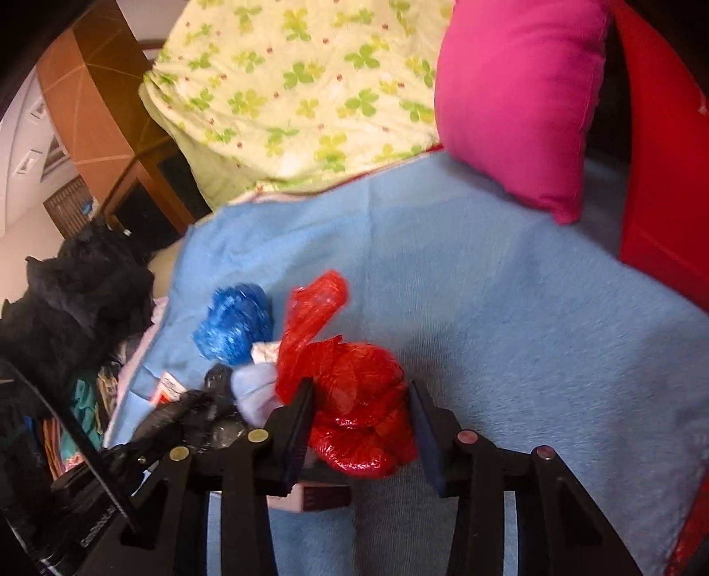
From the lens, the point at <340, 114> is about 24.1 in away.
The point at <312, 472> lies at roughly 6.1 in from the camera.
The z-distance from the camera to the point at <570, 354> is 5.4 in.
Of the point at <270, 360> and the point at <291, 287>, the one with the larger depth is the point at <291, 287>.
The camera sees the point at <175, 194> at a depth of 29.5 in.
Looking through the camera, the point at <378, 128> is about 22.8 in away.
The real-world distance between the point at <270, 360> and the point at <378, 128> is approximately 25.5 in.
